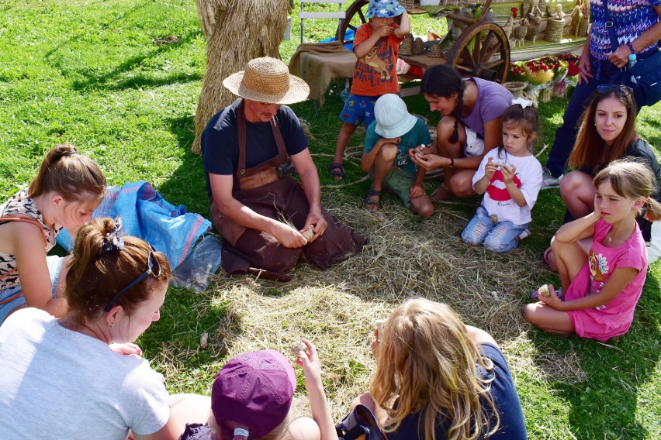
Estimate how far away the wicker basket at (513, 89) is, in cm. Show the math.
Endpoints: (502, 84), (527, 84)
Actual span ≈ 29.5 cm
Span in pixels = 527 - 502 = 25 px
Focal length ≈ 550 px
Depth = focal length × actual span / span in pixels = 550 × 29.5 / 25 = 649.0 cm
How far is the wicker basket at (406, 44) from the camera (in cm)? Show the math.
Endpoints: (409, 33), (407, 55)
Actual span ≈ 26.5 cm
Span in pixels = √((409 - 407)² + (55 - 33)²) = 22 px
Depth = focal length × actual span / span in pixels = 550 × 26.5 / 22 = 662.5 cm
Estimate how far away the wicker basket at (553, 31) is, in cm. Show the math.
Endpoints: (556, 17), (551, 42)
Actual span ≈ 32.3 cm
Span in pixels = √((556 - 551)² + (42 - 17)²) = 25 px
Depth = focal length × actual span / span in pixels = 550 × 32.3 / 25 = 710.6 cm
